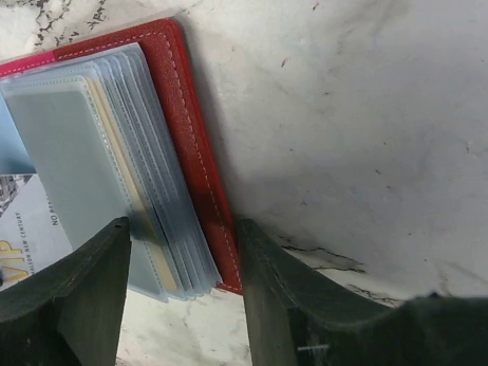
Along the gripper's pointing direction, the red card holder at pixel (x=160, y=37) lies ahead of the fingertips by 1.1 in.
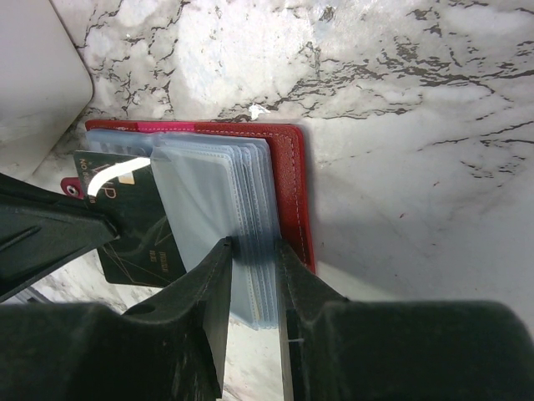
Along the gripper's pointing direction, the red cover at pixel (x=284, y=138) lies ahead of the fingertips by 0.7 in.
